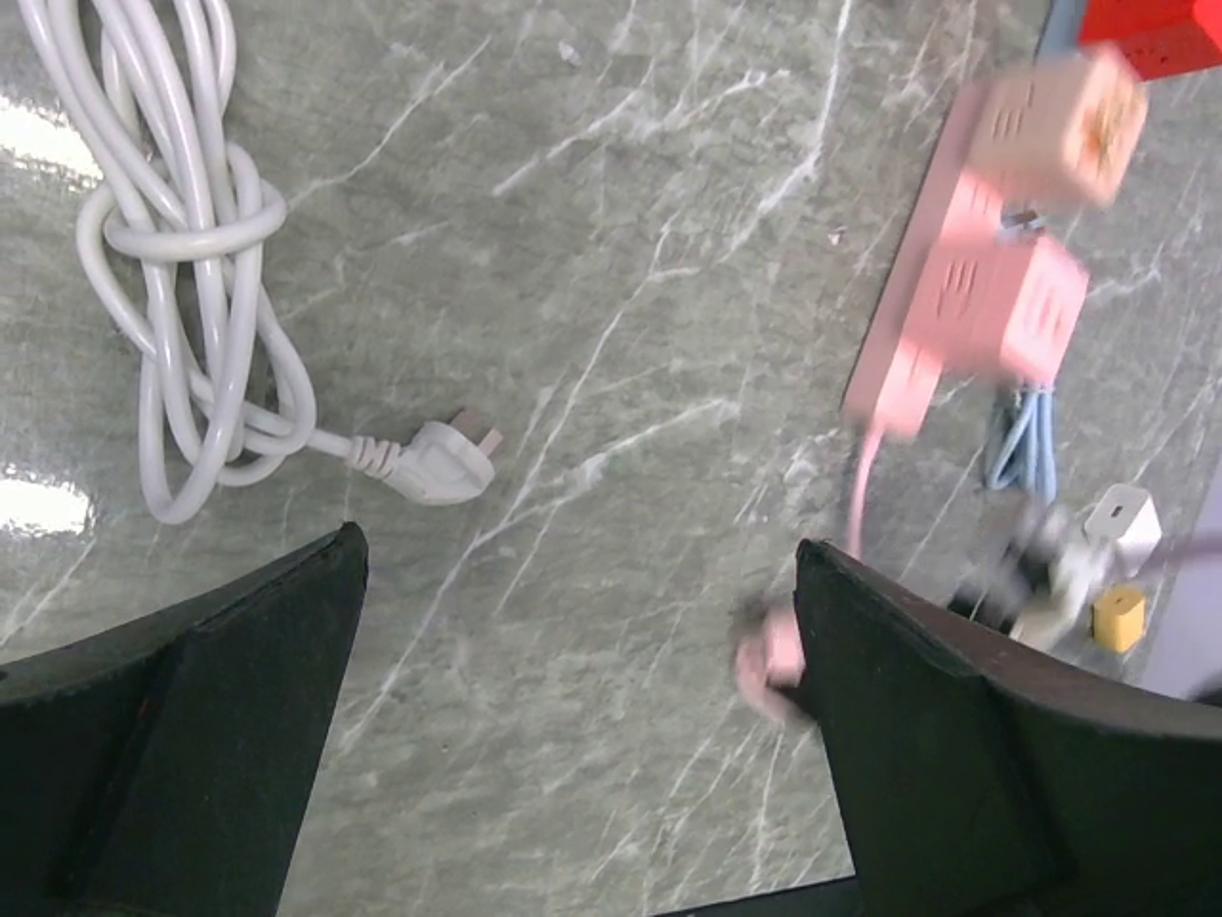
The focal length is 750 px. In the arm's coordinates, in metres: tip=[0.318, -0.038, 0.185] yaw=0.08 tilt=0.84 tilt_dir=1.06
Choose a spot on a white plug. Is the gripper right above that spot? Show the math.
White plug: at (449, 459)
Spot straight below the gripper: (362, 422)
Offset right in the image ~ 0.025 m
Offset up in the image ~ -0.012 m
Image right, in the arm's axes = (cos(yaw), sin(yaw)) = (cos(0.08), sin(0.08)) = (0.997, 0.080)
Image up, in the arm's axes = (-sin(yaw), cos(yaw)) = (-0.080, 0.997)
Move = offset right * image right + offset up * image up = 0.025 * (0.997, 0.080) + (-0.012) * (-0.080, 0.997) = (0.026, -0.010) m
Target = tip + move = (0.318, -0.038) + (0.026, -0.010) = (0.344, -0.048) m
Distance to move = sqrt(0.026**2 + (-0.010)**2) = 0.028 m
Lined up (within 0.02 m)? 0.028 >= 0.02, so no
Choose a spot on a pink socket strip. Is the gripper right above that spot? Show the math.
Pink socket strip: at (898, 383)
Spot straight below the gripper: (362, 422)
Offset right in the image ~ 0.294 m
Offset up in the image ~ 0.003 m
Image right, in the arm's axes = (cos(yaw), sin(yaw)) = (cos(0.08), sin(0.08)) = (0.997, 0.080)
Image up, in the arm's axes = (-sin(yaw), cos(yaw)) = (-0.080, 0.997)
Move = offset right * image right + offset up * image up = 0.294 * (0.997, 0.080) + 0.003 * (-0.080, 0.997) = (0.293, 0.027) m
Target = tip + move = (0.318, -0.038) + (0.293, 0.027) = (0.611, -0.011) m
Distance to move = sqrt(0.293**2 + 0.027**2) = 0.294 m
Lined up (within 0.02 m)? 0.294 >= 0.02, so no
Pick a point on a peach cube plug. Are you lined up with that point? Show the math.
Peach cube plug: at (1074, 119)
Spot straight below the gripper: (362, 422)
Offset right in the image ~ 0.332 m
Offset up in the image ~ 0.139 m
Image right, in the arm's axes = (cos(yaw), sin(yaw)) = (cos(0.08), sin(0.08)) = (0.997, 0.080)
Image up, in the arm's axes = (-sin(yaw), cos(yaw)) = (-0.080, 0.997)
Move = offset right * image right + offset up * image up = 0.332 * (0.997, 0.080) + 0.139 * (-0.080, 0.997) = (0.320, 0.165) m
Target = tip + move = (0.318, -0.038) + (0.320, 0.165) = (0.638, 0.127) m
Distance to move = sqrt(0.320**2 + 0.165**2) = 0.360 m
Lined up (within 0.02 m)? 0.360 >= 0.02, so no
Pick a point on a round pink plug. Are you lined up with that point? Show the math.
Round pink plug: at (764, 669)
Spot straight below the gripper: (362, 422)
Offset right in the image ~ 0.205 m
Offset up in the image ~ -0.152 m
Image right, in the arm's axes = (cos(yaw), sin(yaw)) = (cos(0.08), sin(0.08)) = (0.997, 0.080)
Image up, in the arm's axes = (-sin(yaw), cos(yaw)) = (-0.080, 0.997)
Move = offset right * image right + offset up * image up = 0.205 * (0.997, 0.080) + (-0.152) * (-0.080, 0.997) = (0.217, -0.135) m
Target = tip + move = (0.318, -0.038) + (0.217, -0.135) = (0.535, -0.173) m
Distance to move = sqrt(0.217**2 + (-0.135)**2) = 0.256 m
Lined up (within 0.02 m)? 0.256 >= 0.02, so no
